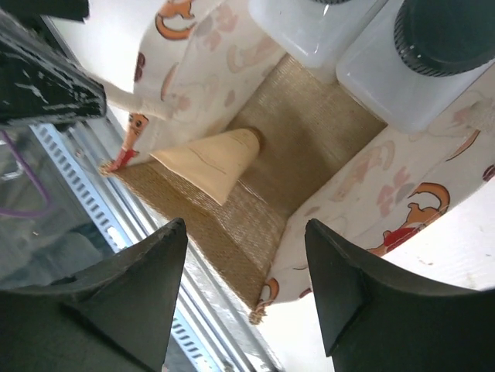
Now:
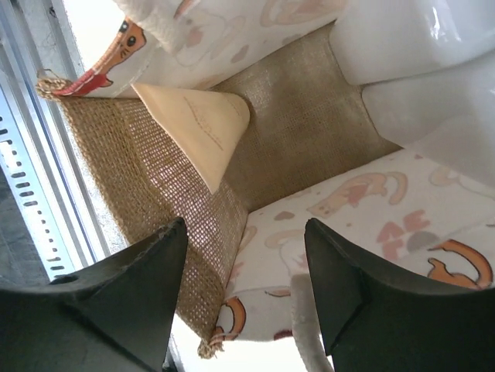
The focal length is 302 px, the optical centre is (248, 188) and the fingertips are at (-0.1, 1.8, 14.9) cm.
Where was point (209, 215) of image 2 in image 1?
[237, 224]
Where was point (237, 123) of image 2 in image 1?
[240, 151]
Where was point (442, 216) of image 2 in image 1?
[417, 166]
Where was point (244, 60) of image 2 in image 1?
[236, 101]
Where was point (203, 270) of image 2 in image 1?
[244, 259]
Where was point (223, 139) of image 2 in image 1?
[226, 166]
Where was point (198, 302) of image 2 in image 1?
[244, 282]
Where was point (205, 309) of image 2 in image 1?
[249, 288]
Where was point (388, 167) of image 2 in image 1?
[382, 138]
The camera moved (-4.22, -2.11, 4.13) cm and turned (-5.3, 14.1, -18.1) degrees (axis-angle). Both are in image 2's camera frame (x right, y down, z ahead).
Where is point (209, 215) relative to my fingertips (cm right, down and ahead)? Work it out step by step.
Same point in image 1: (237, 224)
Lens distortion: small
With the camera's turn undone = (237, 224) rotated by (5.3, -14.1, 18.1) degrees = (155, 180)
Parallax in x = 155 - 209 = -54 px
Pixels from centre = 155 - 248 = -93 px
Depth = (focal length * move right - pixels from centre * move ahead) / parallax = (302 * (-4.22) - (-93) * 4.13) / (-54) = (-1274.44 - (-384.09)) / (-54) = -890.35 / (-54) = 16.5 cm
Right of the camera = (x - centre x) * depth / focal length = (209 - 248) * 16.5 / 302 = -2.1 cm
Down from the camera = (y - centre y) * depth / focal length = (215 - 188) * 16.5 / 302 = 1.5 cm
Offset = (right, down, depth) - fingertips = (-2.1, 1.5, 16.5) - (-0.1, 1.8, 14.9) = (-2.0, -0.3, 1.6) cm
Would the fingertips close on that exact spot? maybe
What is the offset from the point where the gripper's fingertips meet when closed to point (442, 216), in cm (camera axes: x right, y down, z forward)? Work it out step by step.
Same point in image 1: (417, 166)
Lens distortion: small
With the camera's turn undone = (417, 166) rotated by (5.3, -14.1, 18.1) degrees = (334, 179)
Parallax in x = 334 - 442 = -108 px
Pixels from centre = 334 - 248 = 86 px
Depth = (focal length * move right - pixels from centre * move ahead) / parallax = (302 * (-4.22) - 86 * 4.13) / (-108) = (-1274.44 - 355.18) / (-108) = -1629.62 / (-108) = 15.1 cm
Right of the camera = (x - centre x) * depth / focal length = (442 - 248) * 15.1 / 302 = 9.7 cm
Down from the camera = (y - centre y) * depth / focal length = (216 - 188) * 15.1 / 302 = 1.4 cm
Offset = (right, down, depth) - fingertips = (9.7, 1.4, 15.1) - (-0.1, 1.8, 14.9) = (9.8, -0.4, 0.2) cm
Would the fingertips close on that exact spot? no
